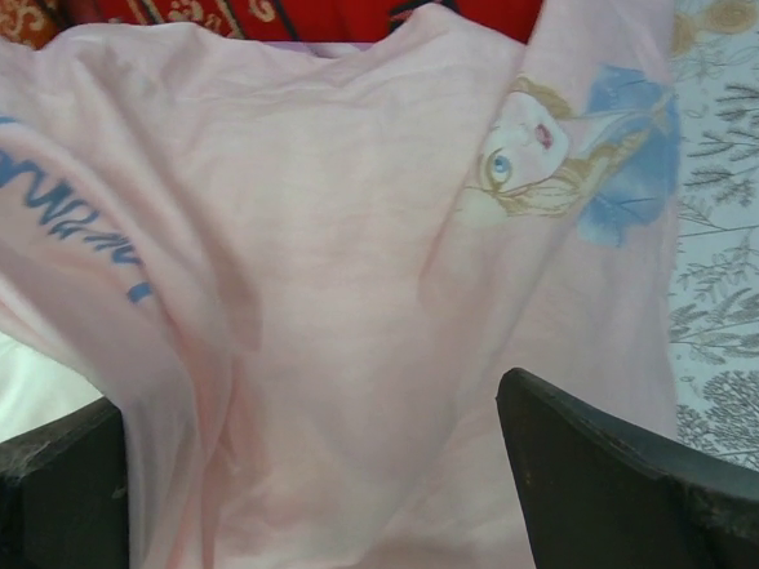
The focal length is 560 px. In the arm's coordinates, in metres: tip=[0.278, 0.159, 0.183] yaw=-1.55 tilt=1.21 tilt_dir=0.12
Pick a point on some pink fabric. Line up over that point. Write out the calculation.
Pink fabric: at (292, 235)
Spot straight below the gripper: (345, 387)
Gap right in the image ≈ -0.017 m
Gap up in the image ≈ 0.049 m
Image right, in the arm's axes = (cos(yaw), sin(yaw)) = (cos(-1.55), sin(-1.55)) = (0.021, -1.000)
Image up, in the arm's axes = (-sin(yaw), cos(yaw)) = (1.000, 0.021)
Move = gap right × image right + gap up × image up = -0.017 × (0.021, -1.000) + 0.049 × (1.000, 0.021) = (0.049, 0.018) m
New position = tip + move = (0.278, 0.159) + (0.049, 0.018) = (0.327, 0.177) m
Length of the move = √(0.049² + 0.018²) = 0.052 m
Lined up to begin with (within 0.02 m)? 0.052 ≥ 0.02, so no
